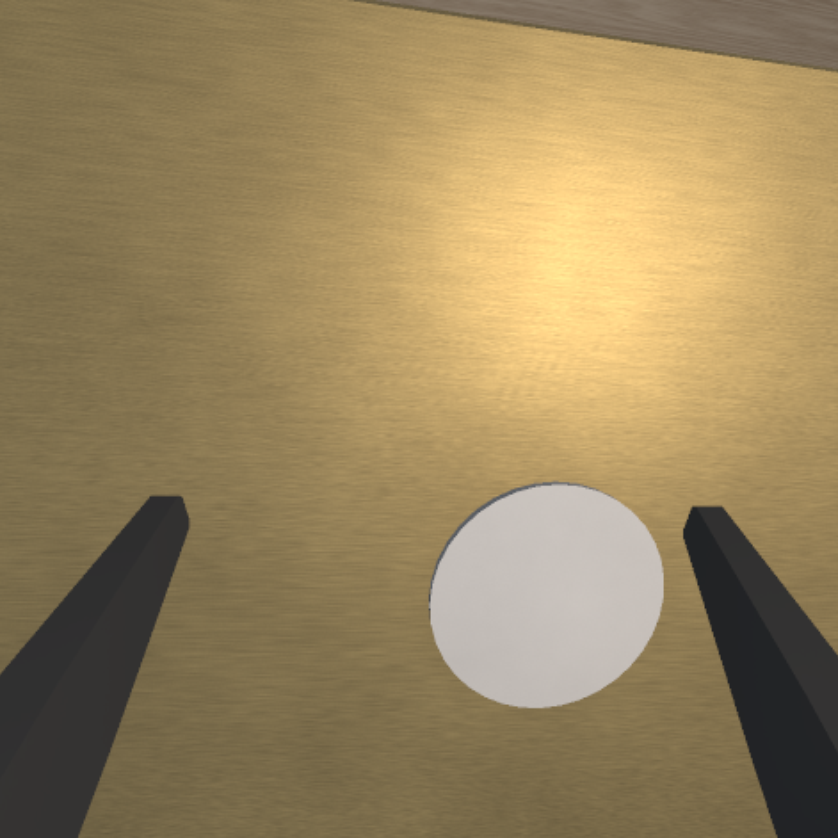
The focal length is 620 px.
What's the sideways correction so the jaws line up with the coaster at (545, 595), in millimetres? 41 millimetres right.
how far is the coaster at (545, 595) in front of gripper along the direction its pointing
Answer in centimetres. ~5.9 centimetres.
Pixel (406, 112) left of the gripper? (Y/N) Y.
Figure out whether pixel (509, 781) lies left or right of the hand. Right.
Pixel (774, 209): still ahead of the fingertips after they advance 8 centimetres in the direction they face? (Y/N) Y.
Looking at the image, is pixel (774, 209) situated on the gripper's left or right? Right.
